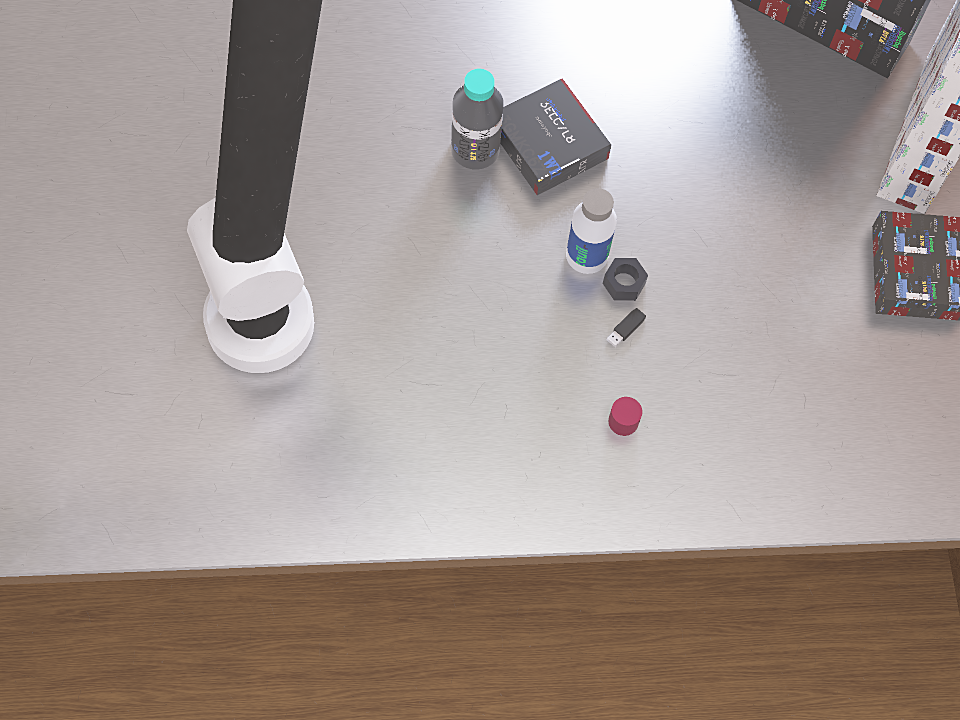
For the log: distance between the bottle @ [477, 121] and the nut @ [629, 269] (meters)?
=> Approx. 0.22 m.
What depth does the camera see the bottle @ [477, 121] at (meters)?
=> Approx. 1.52 m.
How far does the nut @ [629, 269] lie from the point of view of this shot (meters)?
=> Approx. 1.55 m.
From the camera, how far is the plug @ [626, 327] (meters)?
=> Approx. 1.53 m.
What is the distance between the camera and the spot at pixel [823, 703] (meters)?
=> Approx. 2.32 m.
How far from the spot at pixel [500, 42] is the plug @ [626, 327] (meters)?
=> Approx. 0.37 m.
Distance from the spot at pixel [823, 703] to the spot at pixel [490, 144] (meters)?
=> Approx. 1.17 m.
